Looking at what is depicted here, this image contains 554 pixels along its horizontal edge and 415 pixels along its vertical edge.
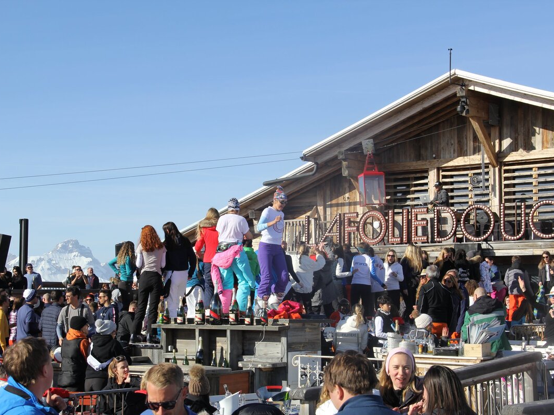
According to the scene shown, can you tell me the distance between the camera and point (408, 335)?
401 inches

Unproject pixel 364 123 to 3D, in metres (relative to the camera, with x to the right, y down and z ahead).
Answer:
(2.33, -2.23, 19.97)

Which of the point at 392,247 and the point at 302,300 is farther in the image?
the point at 392,247

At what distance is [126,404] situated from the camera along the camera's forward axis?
281 inches

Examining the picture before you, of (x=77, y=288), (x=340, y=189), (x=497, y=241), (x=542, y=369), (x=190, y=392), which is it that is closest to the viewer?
(x=190, y=392)

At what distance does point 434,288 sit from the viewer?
11771mm

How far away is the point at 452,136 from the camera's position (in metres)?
20.4

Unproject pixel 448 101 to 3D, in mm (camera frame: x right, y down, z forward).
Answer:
(4456, -2761, 19533)

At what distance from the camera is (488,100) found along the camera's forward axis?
19.3m

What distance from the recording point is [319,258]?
14.9m

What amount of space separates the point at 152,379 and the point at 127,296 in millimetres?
10291

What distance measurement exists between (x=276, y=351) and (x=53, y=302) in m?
4.16

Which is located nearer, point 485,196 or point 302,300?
point 302,300

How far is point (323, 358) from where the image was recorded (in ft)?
37.0

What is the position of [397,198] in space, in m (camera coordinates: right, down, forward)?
(3.38, -0.25, 21.06)

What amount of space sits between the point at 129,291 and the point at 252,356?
12.4ft

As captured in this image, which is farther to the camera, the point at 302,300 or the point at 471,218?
the point at 471,218

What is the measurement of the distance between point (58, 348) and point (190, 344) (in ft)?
6.75

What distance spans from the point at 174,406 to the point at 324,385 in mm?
921

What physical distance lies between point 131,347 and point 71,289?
138 cm

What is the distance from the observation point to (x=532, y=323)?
14.7 m

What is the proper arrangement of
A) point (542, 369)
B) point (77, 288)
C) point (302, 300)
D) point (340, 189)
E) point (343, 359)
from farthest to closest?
1. point (340, 189)
2. point (302, 300)
3. point (77, 288)
4. point (542, 369)
5. point (343, 359)

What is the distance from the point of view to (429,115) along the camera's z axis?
20.2 meters
